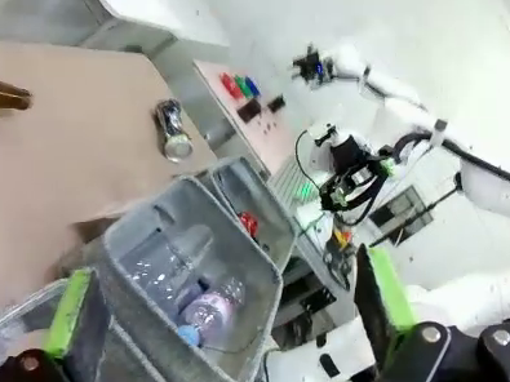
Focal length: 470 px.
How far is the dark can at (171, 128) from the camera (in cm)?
97.0
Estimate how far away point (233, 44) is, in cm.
352.9
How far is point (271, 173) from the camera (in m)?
2.126
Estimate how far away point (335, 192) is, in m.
0.870
